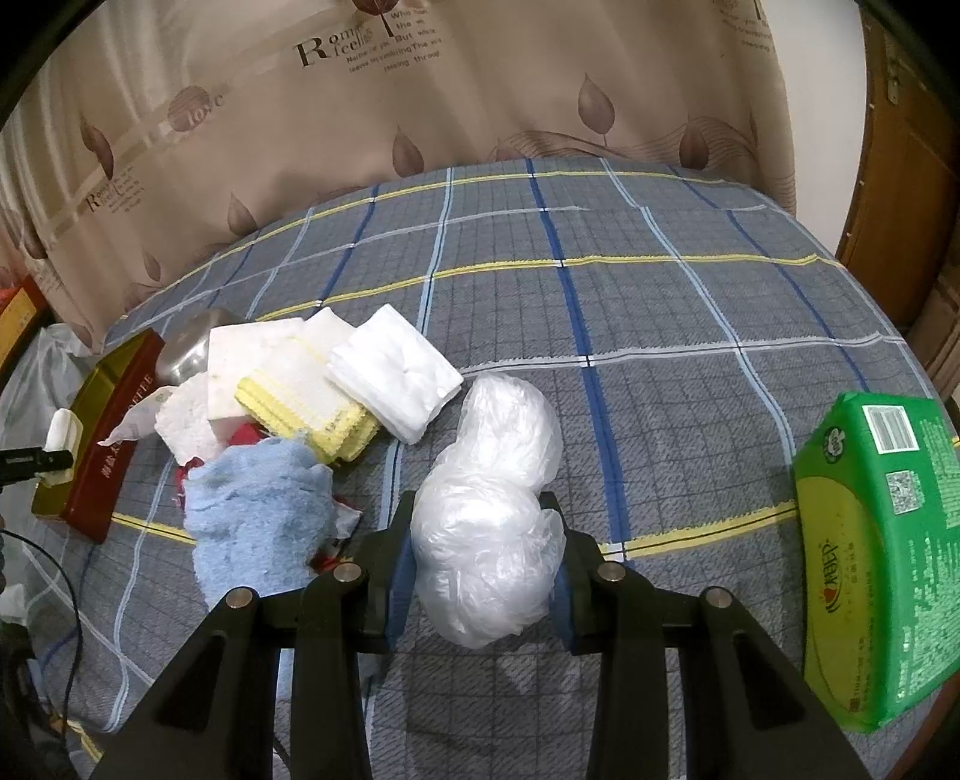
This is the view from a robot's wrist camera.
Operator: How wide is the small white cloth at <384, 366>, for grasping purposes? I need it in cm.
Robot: 5.9
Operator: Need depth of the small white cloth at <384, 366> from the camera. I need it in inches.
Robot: 6.9
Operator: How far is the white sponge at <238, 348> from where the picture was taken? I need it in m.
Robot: 0.189
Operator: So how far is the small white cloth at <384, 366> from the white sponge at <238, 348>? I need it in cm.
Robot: 10.2
